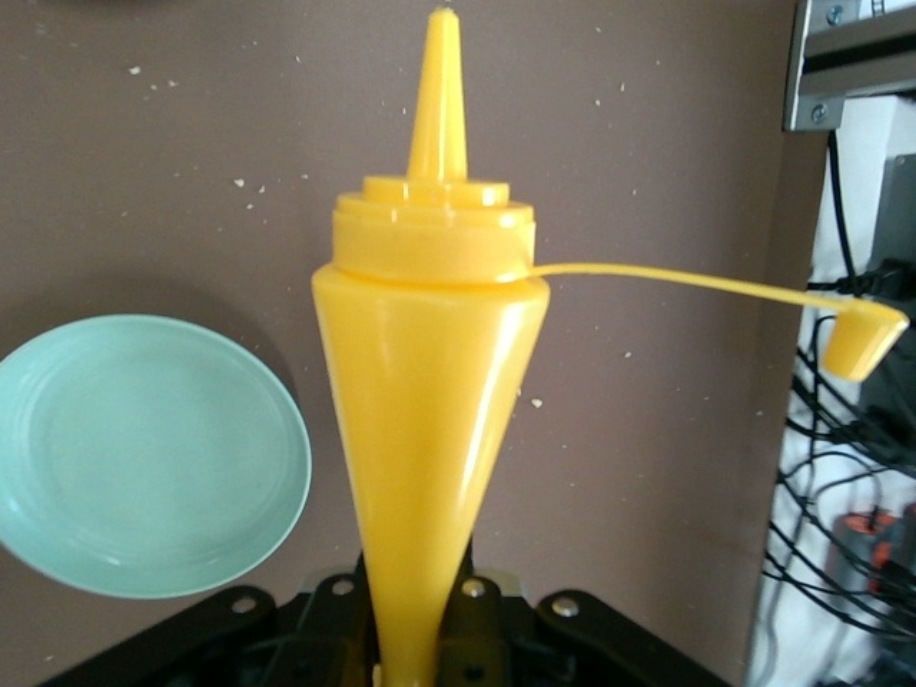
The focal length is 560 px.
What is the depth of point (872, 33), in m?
0.32
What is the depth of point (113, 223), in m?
0.32
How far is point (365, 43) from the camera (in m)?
0.32
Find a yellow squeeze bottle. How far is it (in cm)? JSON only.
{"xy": [431, 304], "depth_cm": 7.8}
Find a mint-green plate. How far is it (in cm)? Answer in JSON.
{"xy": [158, 457], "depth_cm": 36.4}
